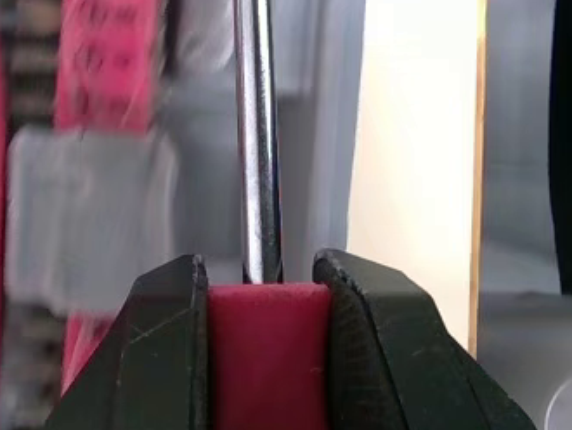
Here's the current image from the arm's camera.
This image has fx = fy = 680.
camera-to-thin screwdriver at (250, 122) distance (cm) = 10.3
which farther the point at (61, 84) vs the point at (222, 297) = point at (61, 84)
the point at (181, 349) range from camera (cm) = 6.9
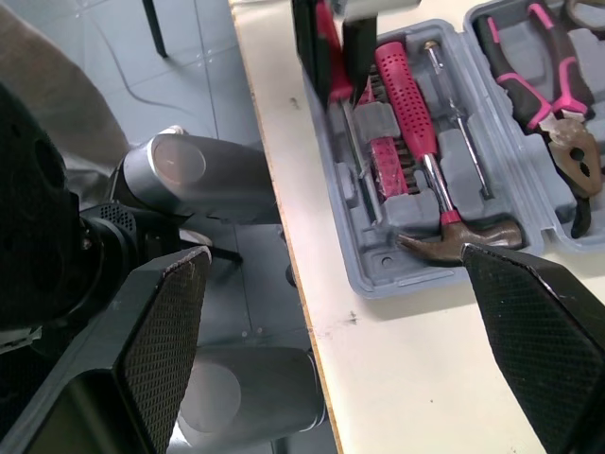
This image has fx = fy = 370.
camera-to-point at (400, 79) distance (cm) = 28.0
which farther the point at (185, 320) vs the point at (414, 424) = point at (414, 424)
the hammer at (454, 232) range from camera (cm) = 23.8
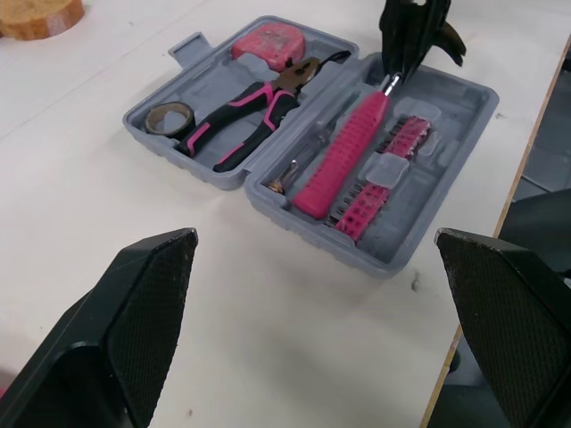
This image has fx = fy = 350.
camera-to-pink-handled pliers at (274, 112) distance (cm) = 29.0
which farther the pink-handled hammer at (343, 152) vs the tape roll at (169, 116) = tape roll
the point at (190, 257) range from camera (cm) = 9.5
